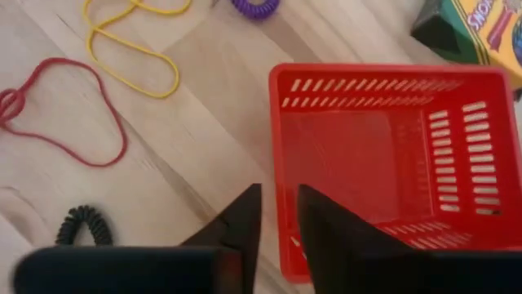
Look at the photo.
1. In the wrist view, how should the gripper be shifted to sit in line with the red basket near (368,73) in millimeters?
right by 52, up by 44
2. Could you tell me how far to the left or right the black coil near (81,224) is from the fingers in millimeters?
left by 123
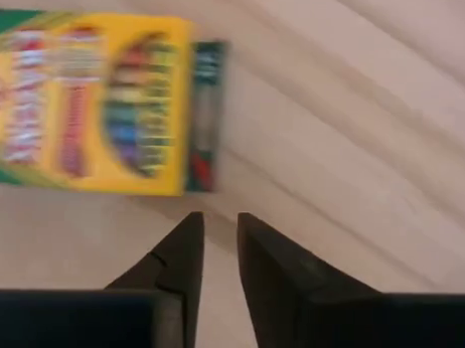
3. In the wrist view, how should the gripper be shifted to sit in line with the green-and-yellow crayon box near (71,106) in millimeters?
left by 59, up by 34
